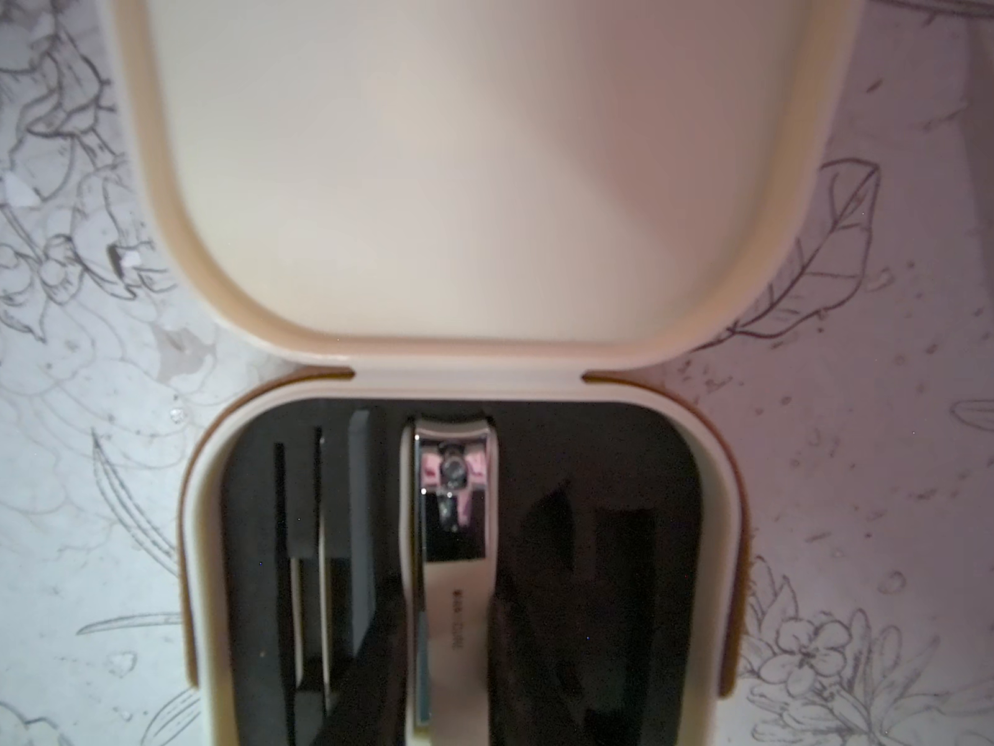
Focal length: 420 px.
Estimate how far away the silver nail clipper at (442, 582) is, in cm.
8.9
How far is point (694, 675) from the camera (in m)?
0.10
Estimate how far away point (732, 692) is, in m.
0.10
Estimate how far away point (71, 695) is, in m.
0.10
